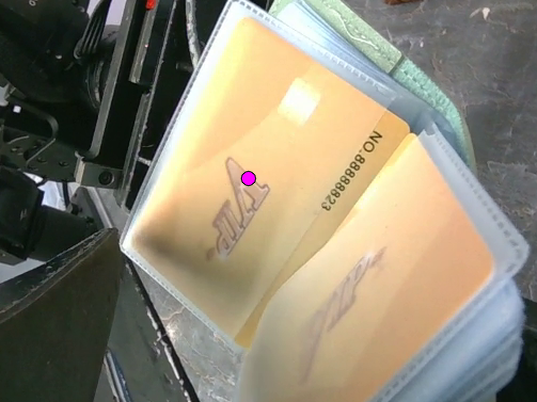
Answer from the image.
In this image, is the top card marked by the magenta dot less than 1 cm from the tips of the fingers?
No.

